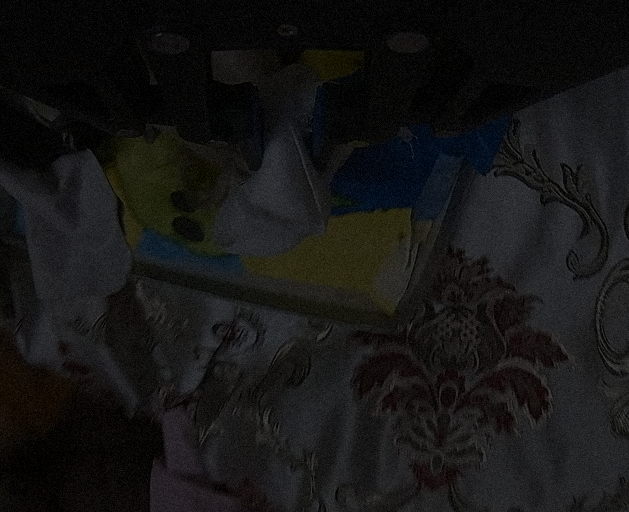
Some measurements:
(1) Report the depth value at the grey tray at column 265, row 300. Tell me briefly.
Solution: 29 centimetres from the camera.
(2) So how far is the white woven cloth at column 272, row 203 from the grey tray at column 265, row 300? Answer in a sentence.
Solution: It's about 16 centimetres.
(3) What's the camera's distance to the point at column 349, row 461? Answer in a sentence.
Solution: The point at column 349, row 461 sits about 30 centimetres away.
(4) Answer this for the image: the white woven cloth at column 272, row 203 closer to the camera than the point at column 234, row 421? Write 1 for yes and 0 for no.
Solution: 1
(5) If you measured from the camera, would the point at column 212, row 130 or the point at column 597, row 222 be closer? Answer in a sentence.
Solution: It looks like the point at column 212, row 130 is nearer.
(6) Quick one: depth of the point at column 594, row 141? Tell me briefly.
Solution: Estimated at 16 centimetres.
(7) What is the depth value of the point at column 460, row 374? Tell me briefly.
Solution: 28 centimetres or so.
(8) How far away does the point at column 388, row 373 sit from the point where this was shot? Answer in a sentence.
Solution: The depth is 30 centimetres.
